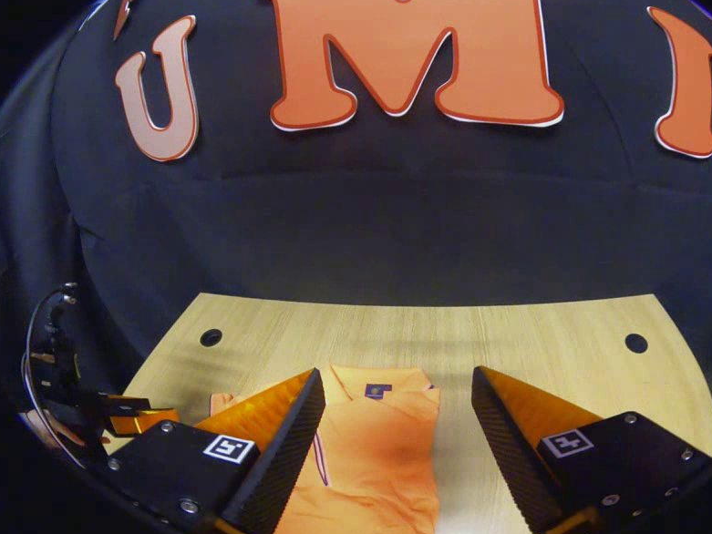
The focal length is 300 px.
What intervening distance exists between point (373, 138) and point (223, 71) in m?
0.27

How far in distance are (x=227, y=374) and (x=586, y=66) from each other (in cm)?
73.7

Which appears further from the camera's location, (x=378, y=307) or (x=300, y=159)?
(x=378, y=307)

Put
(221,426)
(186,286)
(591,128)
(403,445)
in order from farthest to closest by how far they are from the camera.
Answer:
(186,286)
(403,445)
(591,128)
(221,426)

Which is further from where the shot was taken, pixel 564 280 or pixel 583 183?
pixel 564 280

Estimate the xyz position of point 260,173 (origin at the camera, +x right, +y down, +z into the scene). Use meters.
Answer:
(-0.152, -0.161, 0.416)

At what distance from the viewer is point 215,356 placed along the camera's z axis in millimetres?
496

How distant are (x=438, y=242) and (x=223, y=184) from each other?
378 millimetres

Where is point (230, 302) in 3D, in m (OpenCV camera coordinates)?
(-0.299, 0.096, 0.644)

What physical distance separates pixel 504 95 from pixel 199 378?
26.47 inches

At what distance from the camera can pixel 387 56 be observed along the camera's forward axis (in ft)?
0.80

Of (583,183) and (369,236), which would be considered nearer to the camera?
(583,183)

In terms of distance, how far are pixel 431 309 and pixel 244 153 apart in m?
0.46

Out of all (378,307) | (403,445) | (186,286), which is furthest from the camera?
(186,286)

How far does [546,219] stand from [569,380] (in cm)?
29.7

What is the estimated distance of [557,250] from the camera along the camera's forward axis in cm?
37.5

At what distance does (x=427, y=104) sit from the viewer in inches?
11.00

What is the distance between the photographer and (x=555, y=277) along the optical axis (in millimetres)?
417

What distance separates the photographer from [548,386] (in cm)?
34.7

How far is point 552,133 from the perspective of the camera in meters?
0.25

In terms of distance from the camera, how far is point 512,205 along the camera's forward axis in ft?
1.13

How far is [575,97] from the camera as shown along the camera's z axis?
20.6 centimetres

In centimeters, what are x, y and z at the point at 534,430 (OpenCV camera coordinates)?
(6.0, 6.7, 7.3)
